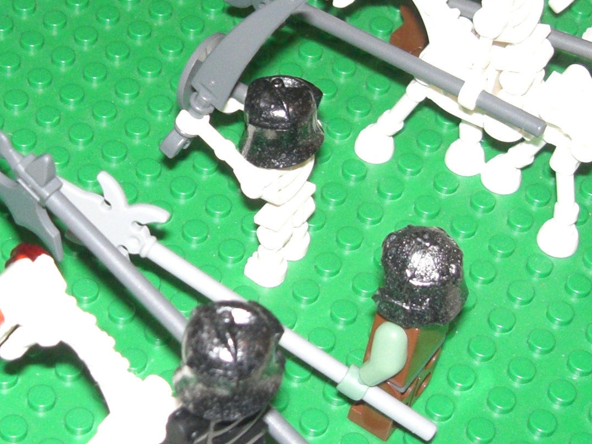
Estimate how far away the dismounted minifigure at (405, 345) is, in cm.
28.1
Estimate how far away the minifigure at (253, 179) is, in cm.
30.5
